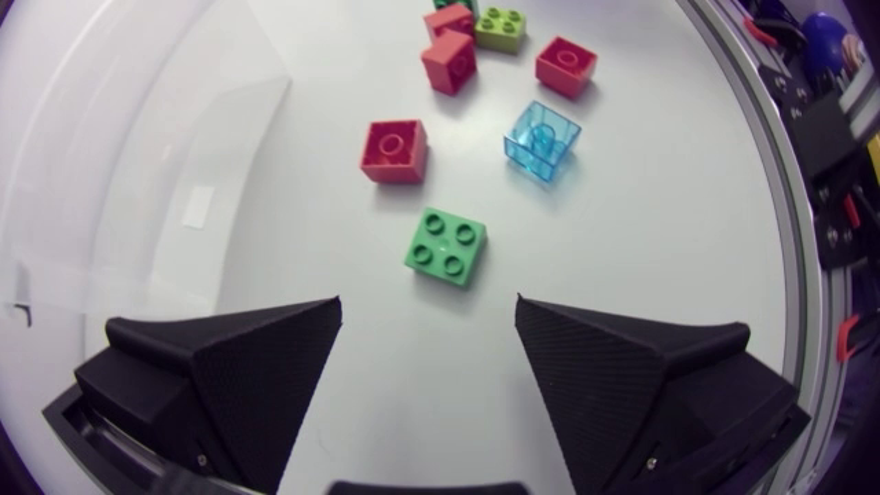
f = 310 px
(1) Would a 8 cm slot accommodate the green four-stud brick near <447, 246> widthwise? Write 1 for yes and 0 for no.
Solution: 1
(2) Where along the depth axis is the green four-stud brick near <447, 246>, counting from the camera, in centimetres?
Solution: 15 cm
